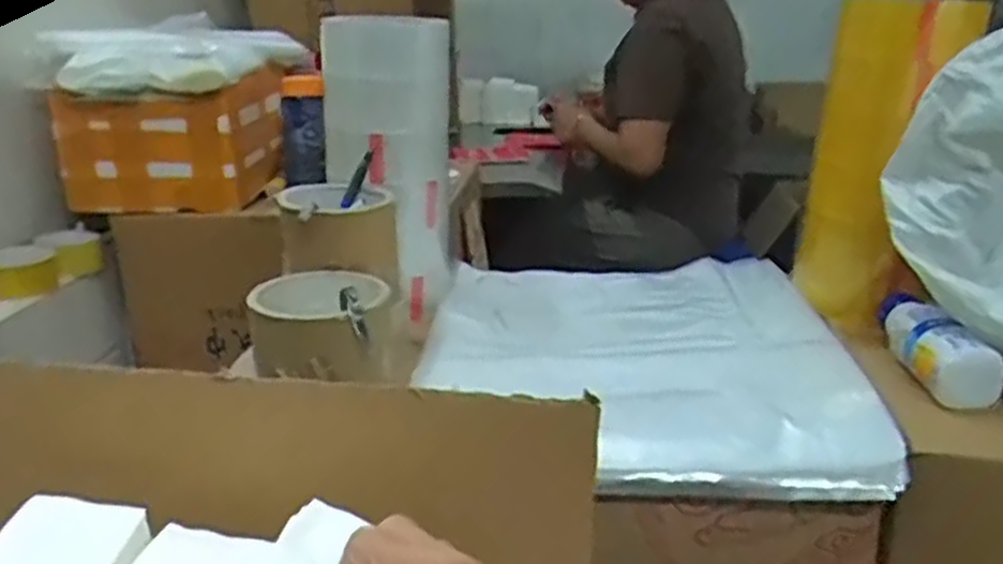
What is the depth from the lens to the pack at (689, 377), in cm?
73.1
